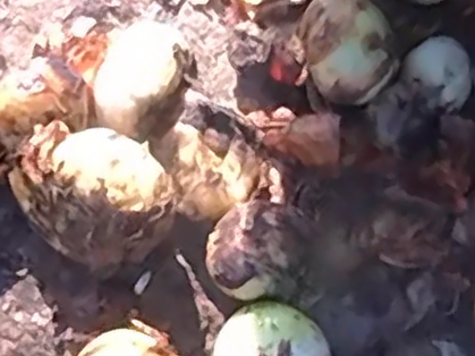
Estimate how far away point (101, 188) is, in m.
0.38
